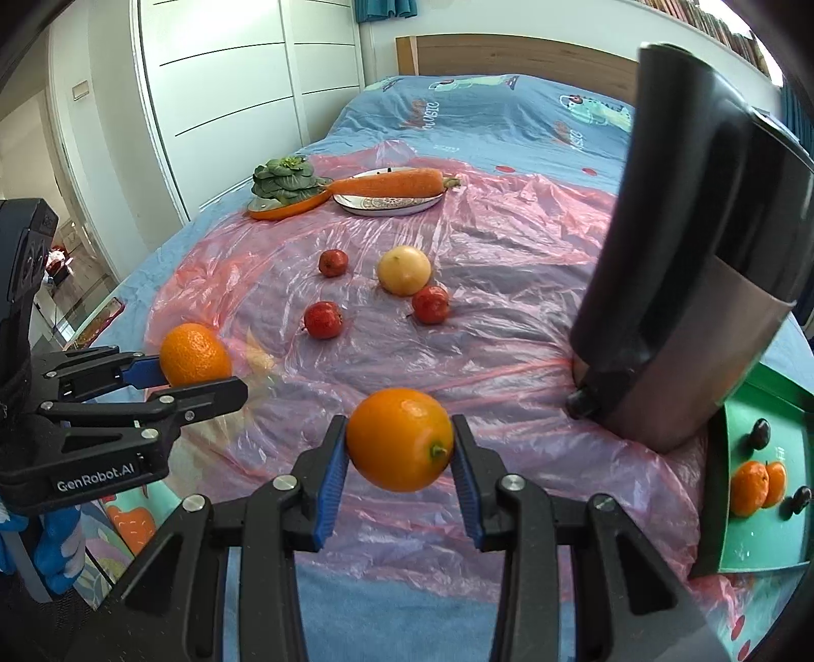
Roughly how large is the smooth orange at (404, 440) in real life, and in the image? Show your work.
Actual size ≈ 3.7 cm
Opposite edges: (346, 440), (454, 440)
Size in pixels = 454 - 346 = 108 px
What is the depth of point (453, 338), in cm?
26.1
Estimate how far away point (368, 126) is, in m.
0.987
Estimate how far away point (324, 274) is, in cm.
33.7
